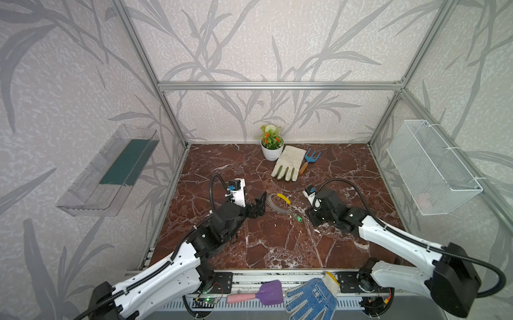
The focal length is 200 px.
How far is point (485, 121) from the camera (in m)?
0.624
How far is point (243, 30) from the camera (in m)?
0.809
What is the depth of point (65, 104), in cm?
55.2
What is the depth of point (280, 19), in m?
0.783
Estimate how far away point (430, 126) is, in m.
0.791
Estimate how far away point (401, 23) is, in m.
0.793
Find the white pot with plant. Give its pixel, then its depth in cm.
(272, 143), 103.4 cm
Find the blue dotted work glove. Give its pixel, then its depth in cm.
(315, 299), 71.4 cm
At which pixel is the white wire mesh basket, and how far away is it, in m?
(434, 186), 0.790 m
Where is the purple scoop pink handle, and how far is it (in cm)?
(270, 293), 72.3 cm
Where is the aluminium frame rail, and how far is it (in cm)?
(385, 86), 97.9 cm
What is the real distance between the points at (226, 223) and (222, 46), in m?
0.746
